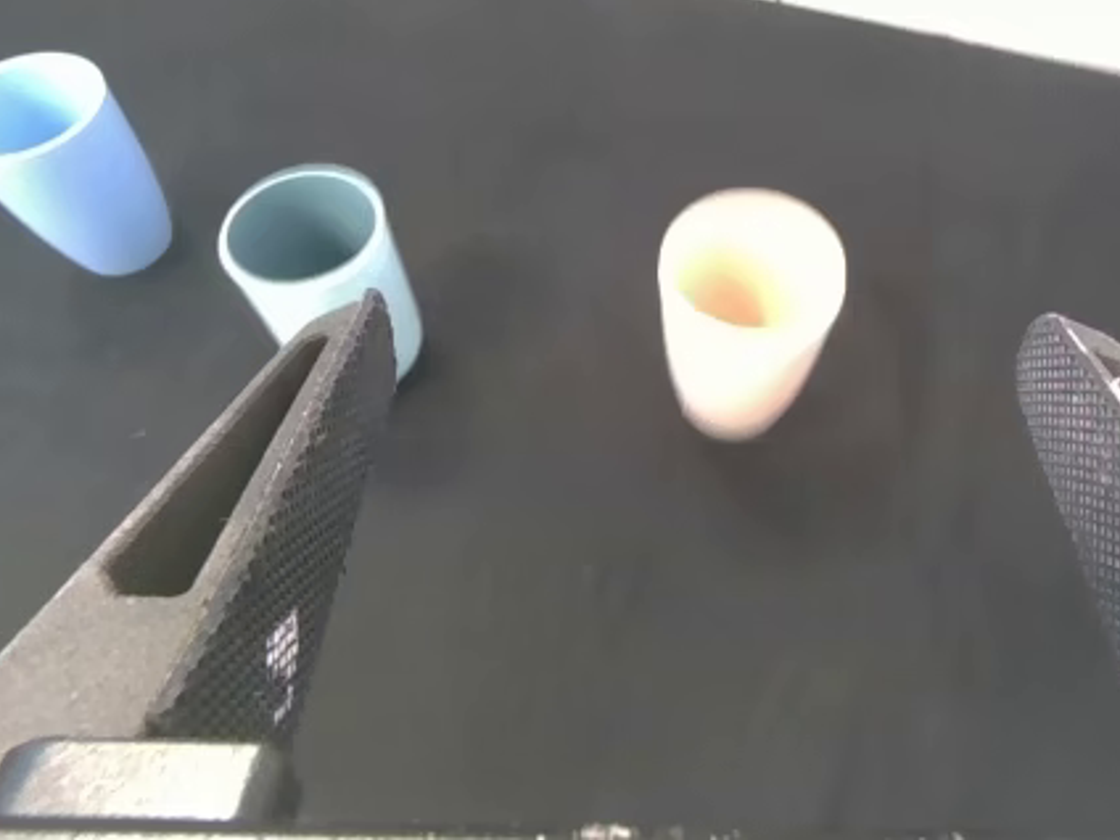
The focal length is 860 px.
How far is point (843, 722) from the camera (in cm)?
37.0
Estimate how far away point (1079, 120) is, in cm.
55.4
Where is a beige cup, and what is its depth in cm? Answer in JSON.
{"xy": [748, 254], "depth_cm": 40.2}
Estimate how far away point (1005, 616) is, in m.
0.392
